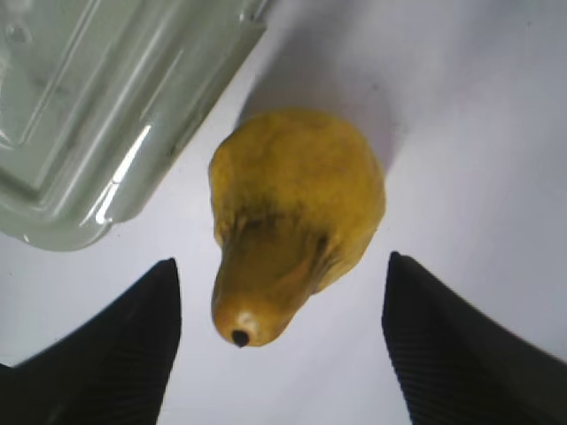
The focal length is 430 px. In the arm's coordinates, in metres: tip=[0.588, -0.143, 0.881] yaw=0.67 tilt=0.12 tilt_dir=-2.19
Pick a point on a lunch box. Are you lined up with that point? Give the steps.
Lunch box: at (97, 114)
Going straight down, the gripper lands at: (281, 285)
Gap right in the picture ≈ -0.059 m
Gap up in the picture ≈ 0.039 m
Picture right, in the arm's axes = (cos(yaw), sin(yaw)) = (cos(0.67), sin(0.67)) = (0.784, 0.621)
Picture up, in the arm's axes = (-sin(yaw), cos(yaw)) = (-0.621, 0.784)
Move = gap right × picture right + gap up × picture up = -0.059 × (0.784, 0.621) + 0.039 × (-0.621, 0.784) = (-0.070, -0.006) m
New position = tip + move = (0.588, -0.143) + (-0.070, -0.006) = (0.518, -0.149) m
Distance to move = √((-0.070)² + (-0.006)²) = 0.070 m
Lined up (within 0.02 m)? 0.070 ≥ 0.02, so no
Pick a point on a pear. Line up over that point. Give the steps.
Pear: at (301, 195)
Going straight down, the gripper lands at: (281, 285)
Gap right in the picture ≈ 0.004 m
Gap up in the picture ≈ 0.016 m
Picture right, in the arm's axes = (cos(yaw), sin(yaw)) = (cos(0.67), sin(0.67)) = (0.784, 0.621)
Picture up, in the arm's axes = (-sin(yaw), cos(yaw)) = (-0.621, 0.784)
Move = gap right × picture right + gap up × picture up = 0.004 × (0.784, 0.621) + 0.016 × (-0.621, 0.784) = (-0.007, 0.015) m
New position = tip + move = (0.588, -0.143) + (-0.007, 0.015) = (0.581, -0.128) m
Distance to move = √((-0.007)² + 0.015²) = 0.017 m
Lined up to begin with (within 0.02 m)? 0.017 < 0.02, so yes
